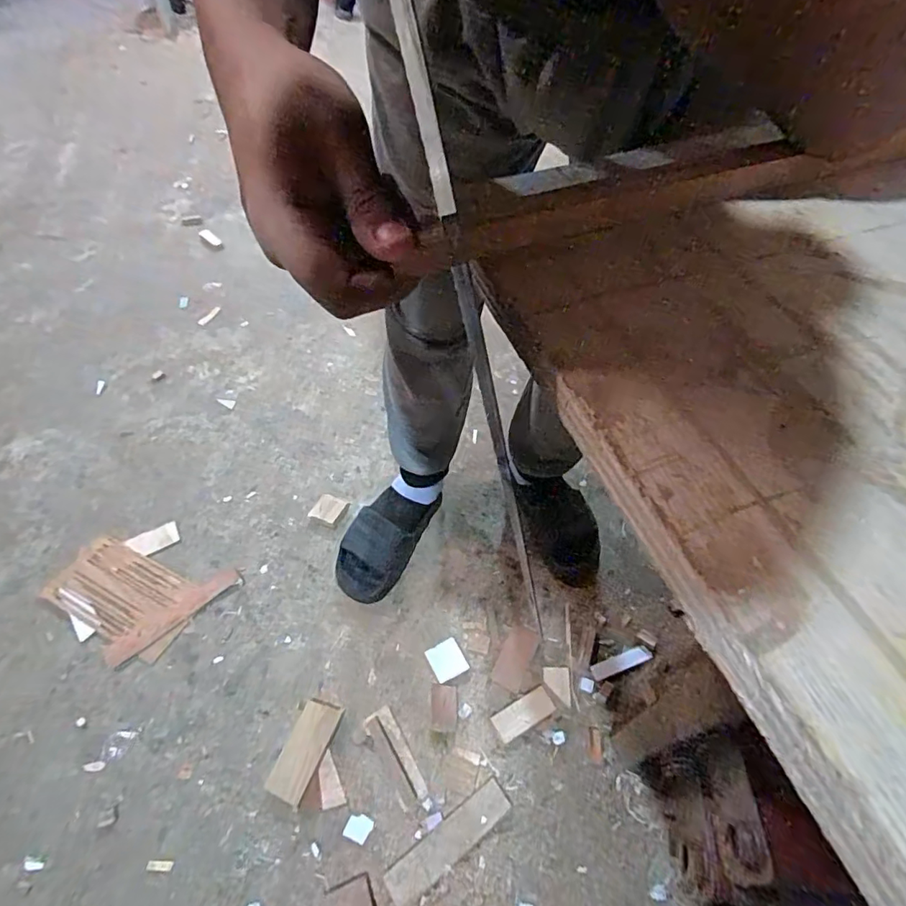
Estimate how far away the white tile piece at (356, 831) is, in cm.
67.2
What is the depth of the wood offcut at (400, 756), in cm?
72.1
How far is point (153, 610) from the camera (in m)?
0.841
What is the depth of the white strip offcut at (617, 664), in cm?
79.7
